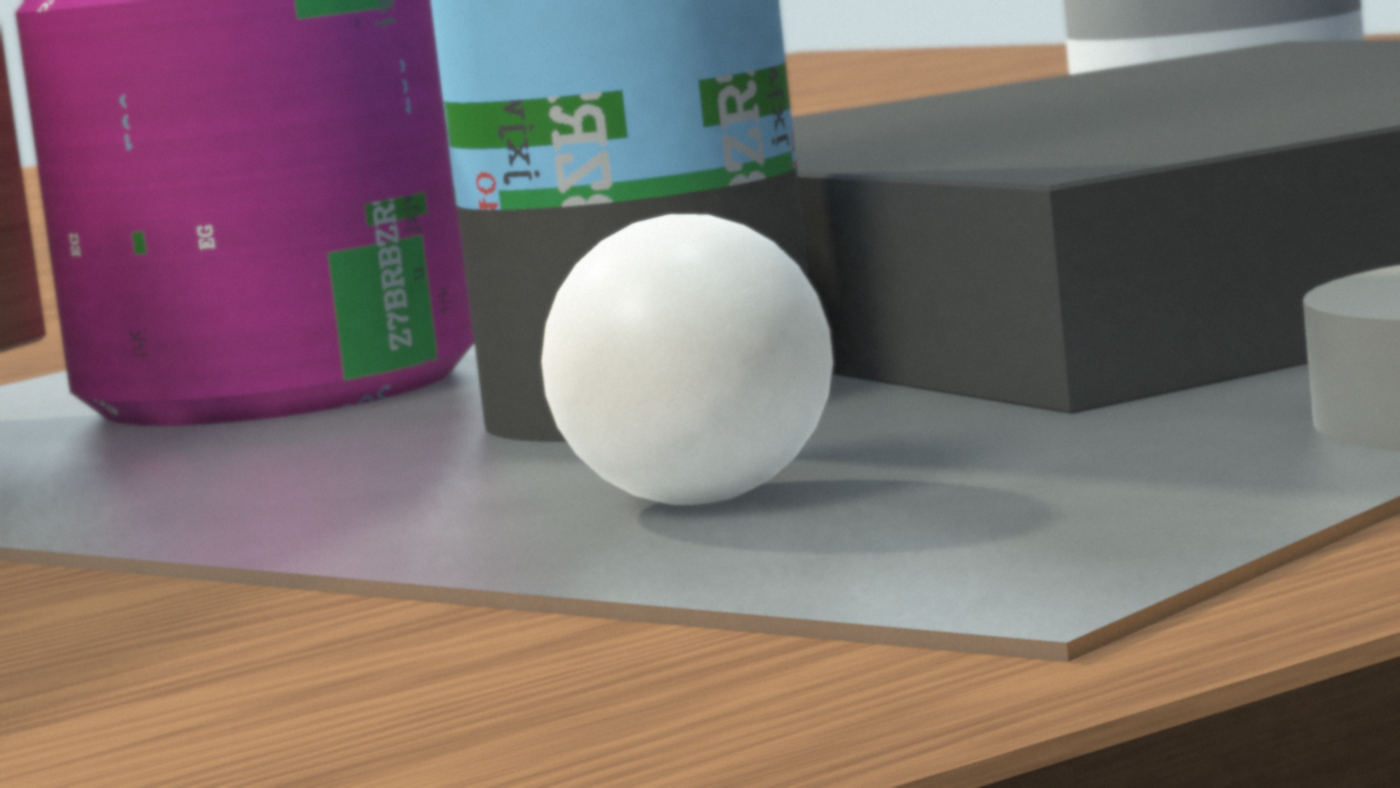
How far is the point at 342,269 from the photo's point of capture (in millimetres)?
593

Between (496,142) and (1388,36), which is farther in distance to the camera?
(1388,36)

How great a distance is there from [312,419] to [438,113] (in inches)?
2.63

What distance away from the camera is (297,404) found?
23.48 inches

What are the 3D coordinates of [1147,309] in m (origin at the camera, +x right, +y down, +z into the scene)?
(0.072, -0.014, 0.513)

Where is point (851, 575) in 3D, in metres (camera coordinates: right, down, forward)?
(0.020, 0.024, 0.411)

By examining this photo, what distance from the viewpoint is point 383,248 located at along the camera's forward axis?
59.8 cm

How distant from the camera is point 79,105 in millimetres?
591

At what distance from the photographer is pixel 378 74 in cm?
59.6

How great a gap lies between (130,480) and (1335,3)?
0.375m

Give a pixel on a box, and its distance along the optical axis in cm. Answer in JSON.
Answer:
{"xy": [1102, 222], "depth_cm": 50.7}

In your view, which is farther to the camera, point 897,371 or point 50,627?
point 897,371

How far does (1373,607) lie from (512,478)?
17.4 centimetres

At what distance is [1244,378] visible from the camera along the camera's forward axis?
524mm

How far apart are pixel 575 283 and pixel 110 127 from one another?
16.2cm

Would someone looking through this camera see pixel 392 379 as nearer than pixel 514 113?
No

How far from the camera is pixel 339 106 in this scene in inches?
23.24

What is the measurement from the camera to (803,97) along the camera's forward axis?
1.323 metres
